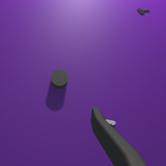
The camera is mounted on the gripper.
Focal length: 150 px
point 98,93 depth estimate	27.7 centimeters
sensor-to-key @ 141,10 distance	39.3 centimeters
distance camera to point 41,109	24.7 centimeters
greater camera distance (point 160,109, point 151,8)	point 151,8
